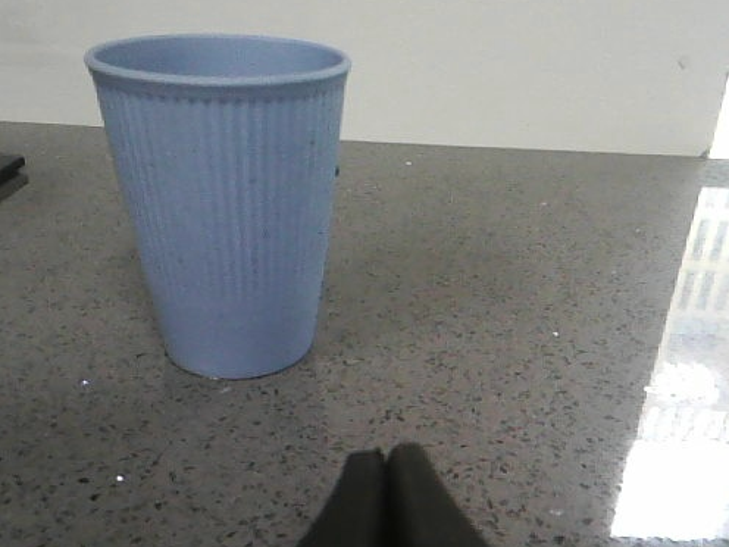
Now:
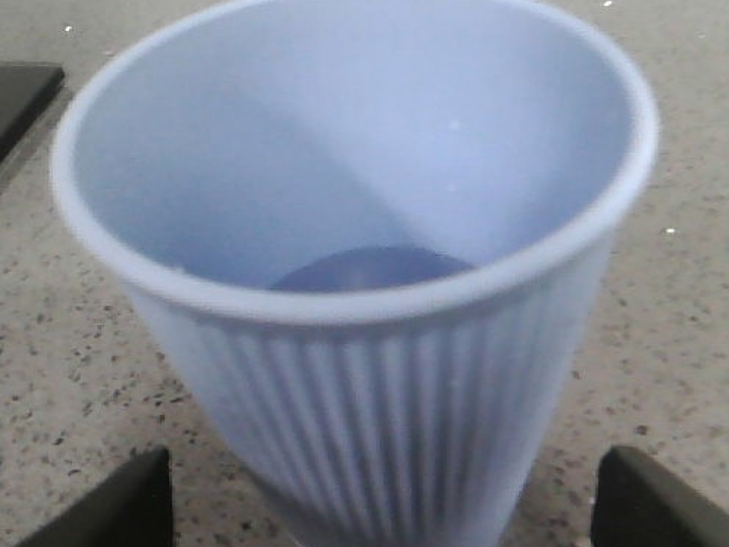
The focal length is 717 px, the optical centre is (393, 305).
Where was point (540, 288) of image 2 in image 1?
[285, 97]
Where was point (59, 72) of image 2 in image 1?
[21, 160]
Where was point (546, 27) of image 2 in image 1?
[315, 54]
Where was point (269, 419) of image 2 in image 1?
[169, 171]
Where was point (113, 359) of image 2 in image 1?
[53, 290]
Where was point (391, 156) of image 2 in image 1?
hidden
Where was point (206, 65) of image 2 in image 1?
[150, 62]
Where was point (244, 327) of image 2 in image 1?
[164, 97]
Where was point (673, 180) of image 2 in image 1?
[441, 229]
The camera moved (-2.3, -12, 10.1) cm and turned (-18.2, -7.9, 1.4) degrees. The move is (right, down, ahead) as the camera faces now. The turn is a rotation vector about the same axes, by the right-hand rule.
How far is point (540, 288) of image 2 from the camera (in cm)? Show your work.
In image 1: (285, 97)
Lens distortion: small
With the camera's turn undone = (285, 97) rotated by (18.2, 7.9, -1.4) degrees = (367, -179)
Disparity in y = -179 - 288 = -467 px
Pixels from centre = -179 - 305 = -484 px
Depth = (focal length * move down - pixels from centre * move ahead) / disparity = (717 * (-12) - (-484) * 10.1) / (-467) = (-8604 - (-4888.4)) / (-467) = -3715.6 / (-467) = 8.0 cm
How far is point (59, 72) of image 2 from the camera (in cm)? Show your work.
In image 1: (21, 160)
Lens distortion: small
With the camera's turn undone = (21, 160) rotated by (18.2, 7.9, -1.4) degrees = (97, -75)
Disparity in y = -75 - 72 = -147 px
Pixels from centre = -75 - 305 = -380 px
Depth = (focal length * move down - pixels from centre * move ahead) / disparity = (717 * (-12) - (-380) * 10.1) / (-147) = (-8604 - (-3838)) / (-147) = -4766 / (-147) = 32.4 cm
